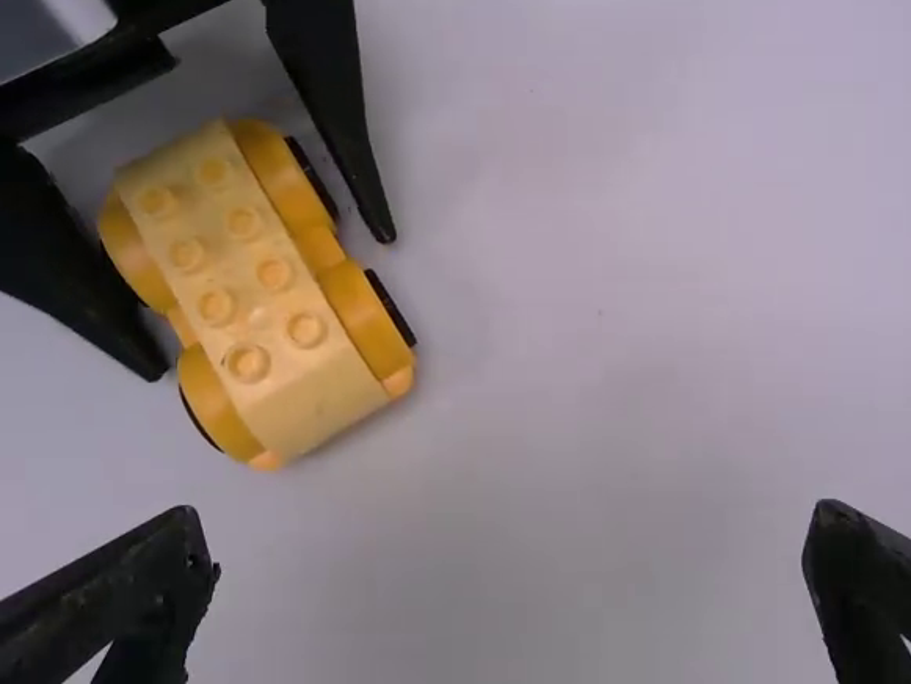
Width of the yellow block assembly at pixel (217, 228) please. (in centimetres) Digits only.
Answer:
4.9
